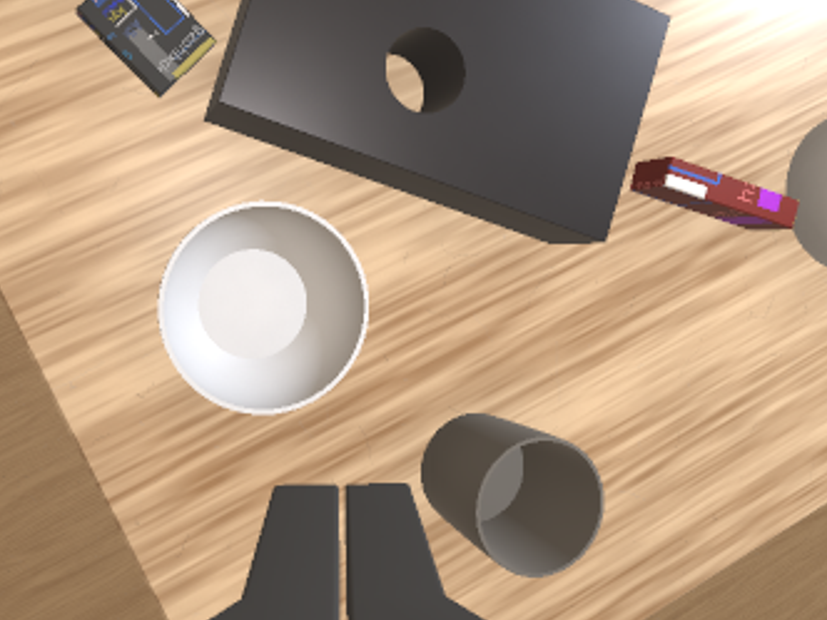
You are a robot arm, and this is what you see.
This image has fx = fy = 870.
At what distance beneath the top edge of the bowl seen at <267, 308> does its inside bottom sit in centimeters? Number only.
3.5
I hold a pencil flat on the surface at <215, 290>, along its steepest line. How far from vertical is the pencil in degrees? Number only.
89
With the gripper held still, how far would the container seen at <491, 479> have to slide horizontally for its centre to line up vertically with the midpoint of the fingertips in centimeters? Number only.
18.2
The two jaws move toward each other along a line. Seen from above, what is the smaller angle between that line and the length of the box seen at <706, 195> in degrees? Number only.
16
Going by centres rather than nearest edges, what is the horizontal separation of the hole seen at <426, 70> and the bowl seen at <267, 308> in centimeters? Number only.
12.7
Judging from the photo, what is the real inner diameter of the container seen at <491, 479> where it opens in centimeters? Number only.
6.0
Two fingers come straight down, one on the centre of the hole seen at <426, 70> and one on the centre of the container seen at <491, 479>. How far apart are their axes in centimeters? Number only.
20.1
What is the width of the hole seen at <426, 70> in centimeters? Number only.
3.8
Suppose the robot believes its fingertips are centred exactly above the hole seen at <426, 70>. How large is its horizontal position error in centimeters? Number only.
16.3
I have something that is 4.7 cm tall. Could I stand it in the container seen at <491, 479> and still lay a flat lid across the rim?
Yes
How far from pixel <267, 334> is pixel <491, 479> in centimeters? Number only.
14.4
